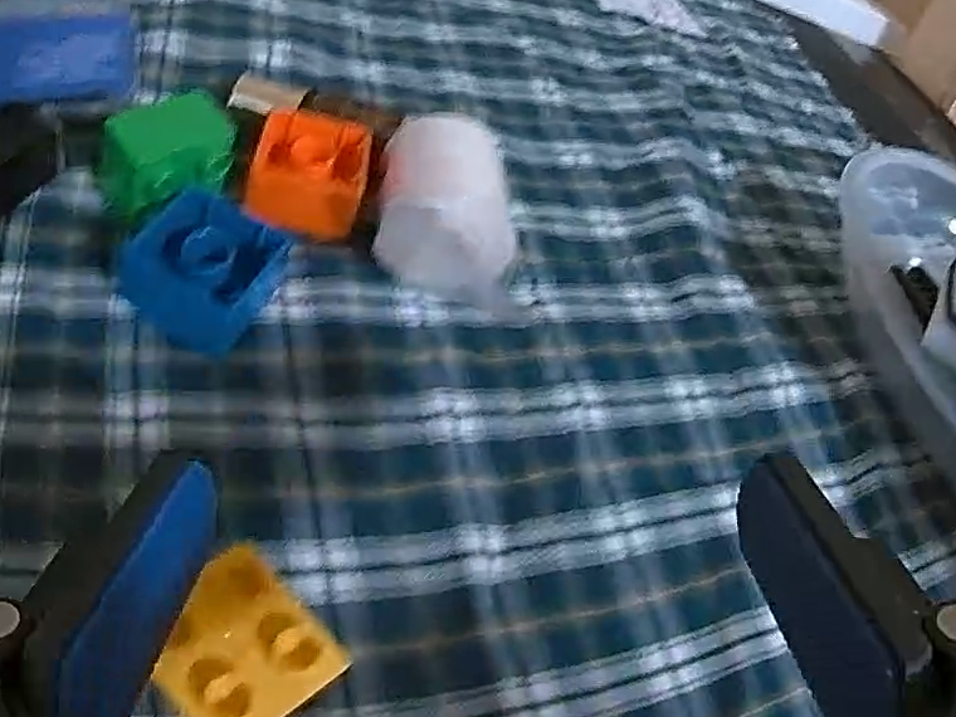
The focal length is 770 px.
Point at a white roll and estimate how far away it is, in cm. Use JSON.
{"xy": [444, 214], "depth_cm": 20.2}
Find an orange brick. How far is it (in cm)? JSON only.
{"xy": [312, 170], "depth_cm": 21.4}
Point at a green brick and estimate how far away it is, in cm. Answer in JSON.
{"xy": [167, 151], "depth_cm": 18.7}
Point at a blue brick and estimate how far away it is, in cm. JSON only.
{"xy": [205, 268], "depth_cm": 17.7}
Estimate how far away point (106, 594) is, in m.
0.07
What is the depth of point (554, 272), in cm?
24.8
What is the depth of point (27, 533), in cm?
13.5
